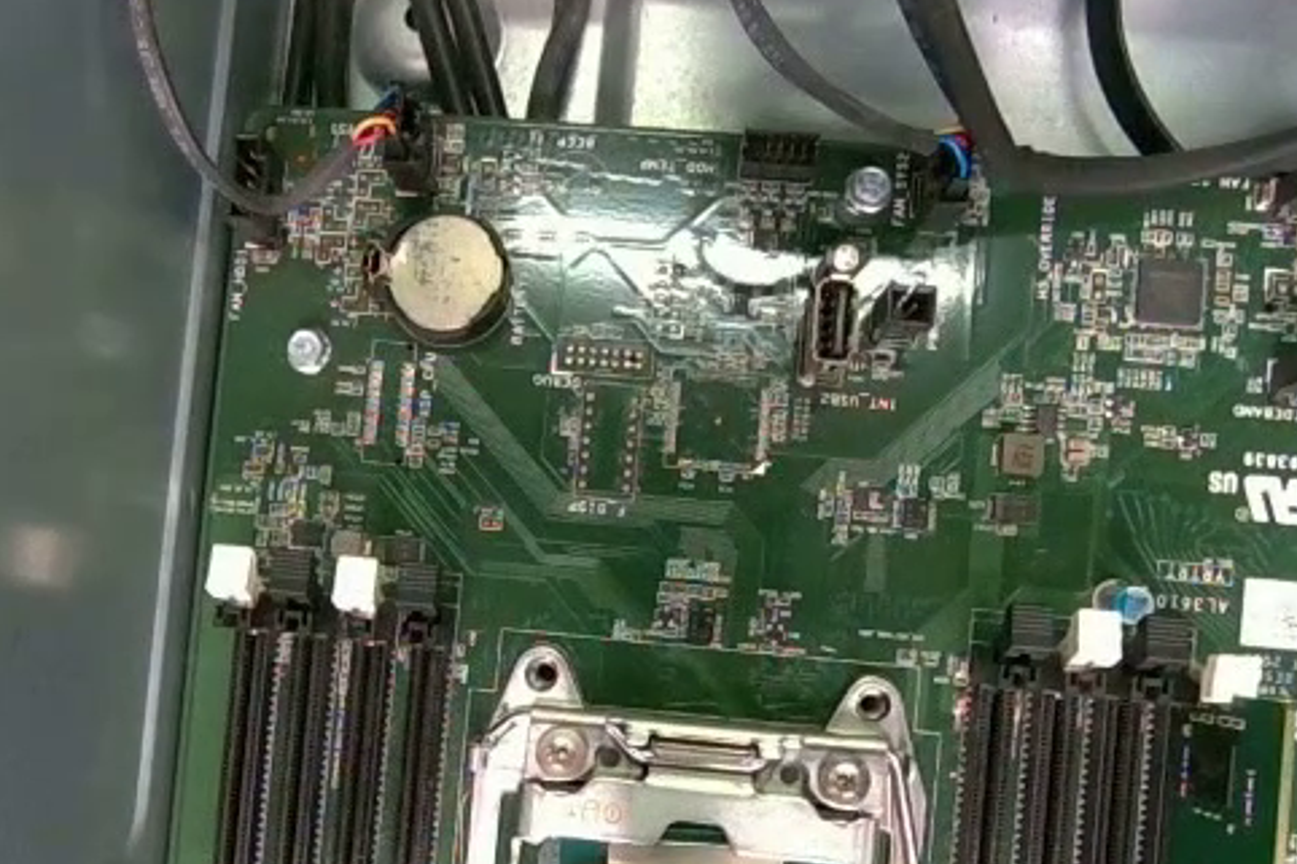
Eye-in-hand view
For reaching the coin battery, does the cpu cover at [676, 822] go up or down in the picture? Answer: Up
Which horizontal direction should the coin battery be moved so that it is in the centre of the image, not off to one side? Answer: Right
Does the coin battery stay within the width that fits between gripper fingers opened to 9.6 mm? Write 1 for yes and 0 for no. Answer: 0
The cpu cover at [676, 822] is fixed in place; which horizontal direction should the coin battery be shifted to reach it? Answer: Right
